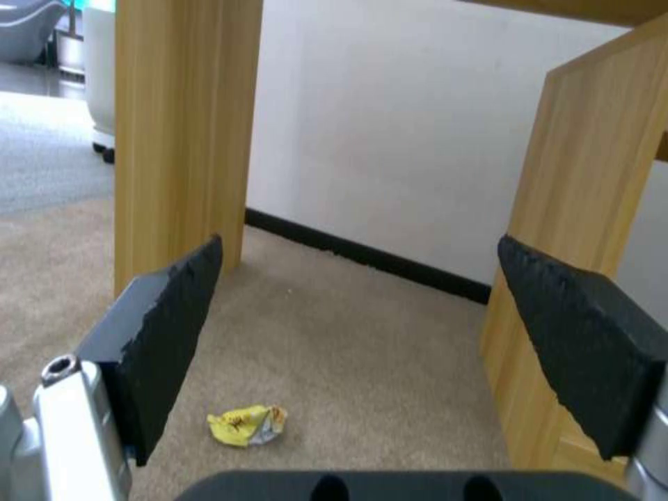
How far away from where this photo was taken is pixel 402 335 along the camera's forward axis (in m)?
0.856

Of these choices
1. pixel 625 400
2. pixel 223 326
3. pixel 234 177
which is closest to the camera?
pixel 625 400

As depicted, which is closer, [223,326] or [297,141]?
[223,326]

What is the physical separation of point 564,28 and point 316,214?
2.788 ft

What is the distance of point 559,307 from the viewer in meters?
0.093

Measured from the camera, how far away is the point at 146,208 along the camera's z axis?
0.602 m

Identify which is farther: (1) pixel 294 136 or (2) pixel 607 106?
(1) pixel 294 136

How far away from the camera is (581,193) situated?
50.3 centimetres

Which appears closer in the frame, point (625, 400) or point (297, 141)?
point (625, 400)

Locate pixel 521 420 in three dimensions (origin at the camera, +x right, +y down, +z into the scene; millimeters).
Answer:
(314, 215, 568)

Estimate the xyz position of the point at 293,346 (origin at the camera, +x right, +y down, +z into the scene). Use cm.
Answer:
(-8.7, 15.5, 72.6)

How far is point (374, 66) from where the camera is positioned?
1097 mm

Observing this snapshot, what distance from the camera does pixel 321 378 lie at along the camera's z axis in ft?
2.170

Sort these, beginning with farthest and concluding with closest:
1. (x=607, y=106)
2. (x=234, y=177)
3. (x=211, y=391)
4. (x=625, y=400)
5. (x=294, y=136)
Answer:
1. (x=294, y=136)
2. (x=234, y=177)
3. (x=211, y=391)
4. (x=607, y=106)
5. (x=625, y=400)

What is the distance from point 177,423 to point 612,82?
729 mm

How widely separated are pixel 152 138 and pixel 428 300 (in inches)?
32.45

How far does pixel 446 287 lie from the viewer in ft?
3.790

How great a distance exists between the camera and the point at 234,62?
0.781m

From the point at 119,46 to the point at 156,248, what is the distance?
0.265 meters

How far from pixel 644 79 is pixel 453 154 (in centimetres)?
68.6

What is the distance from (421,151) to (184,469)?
0.933 m

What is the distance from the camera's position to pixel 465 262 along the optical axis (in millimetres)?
1135

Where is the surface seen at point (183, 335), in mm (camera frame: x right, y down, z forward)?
(-44, 19, 99)
